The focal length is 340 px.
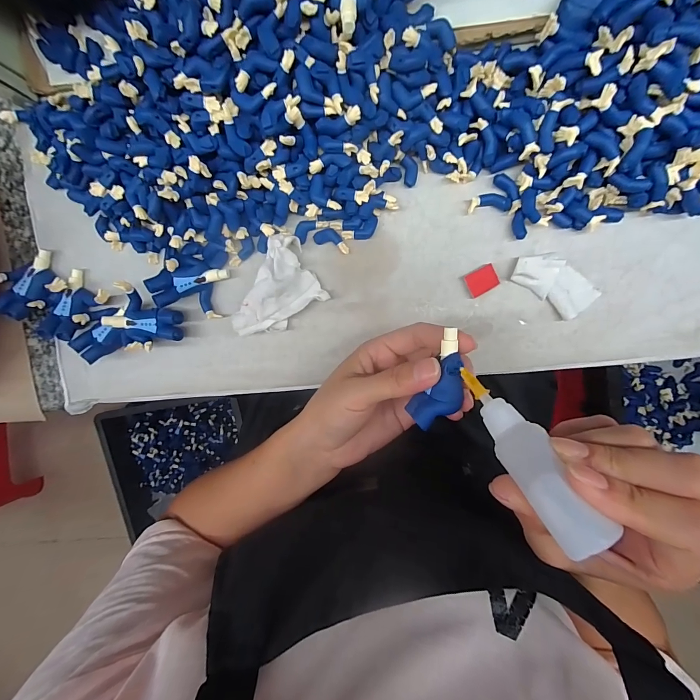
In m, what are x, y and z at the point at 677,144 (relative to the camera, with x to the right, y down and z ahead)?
(0.197, -0.124, 0.208)

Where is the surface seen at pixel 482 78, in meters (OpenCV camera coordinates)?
(0.086, -0.177, 0.224)

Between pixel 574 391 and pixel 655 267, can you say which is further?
pixel 574 391

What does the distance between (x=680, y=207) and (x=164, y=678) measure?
15.97 inches

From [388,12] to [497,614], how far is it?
37.1 cm

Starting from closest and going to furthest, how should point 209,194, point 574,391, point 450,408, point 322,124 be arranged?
1. point 450,408
2. point 322,124
3. point 209,194
4. point 574,391

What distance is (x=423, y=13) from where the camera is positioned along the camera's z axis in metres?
0.22

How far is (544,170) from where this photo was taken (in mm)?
230

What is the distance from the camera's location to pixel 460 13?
21.7cm

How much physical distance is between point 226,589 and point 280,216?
0.24 metres

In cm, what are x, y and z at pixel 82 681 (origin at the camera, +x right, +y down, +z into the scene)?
(-13.1, 16.2, 16.8)

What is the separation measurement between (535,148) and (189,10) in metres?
0.21

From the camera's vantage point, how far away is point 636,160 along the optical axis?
21.0 centimetres

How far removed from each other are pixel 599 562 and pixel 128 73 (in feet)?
1.19

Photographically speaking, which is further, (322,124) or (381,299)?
(381,299)

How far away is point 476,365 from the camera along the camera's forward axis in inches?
10.61

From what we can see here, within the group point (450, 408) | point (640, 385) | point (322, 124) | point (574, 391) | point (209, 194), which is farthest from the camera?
point (574, 391)

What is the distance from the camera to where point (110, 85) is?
21.7 centimetres

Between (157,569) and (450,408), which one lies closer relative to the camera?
(450,408)

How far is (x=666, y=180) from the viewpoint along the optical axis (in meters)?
0.22

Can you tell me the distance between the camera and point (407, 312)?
0.27 metres

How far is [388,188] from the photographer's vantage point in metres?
0.26

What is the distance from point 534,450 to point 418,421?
0.198 feet
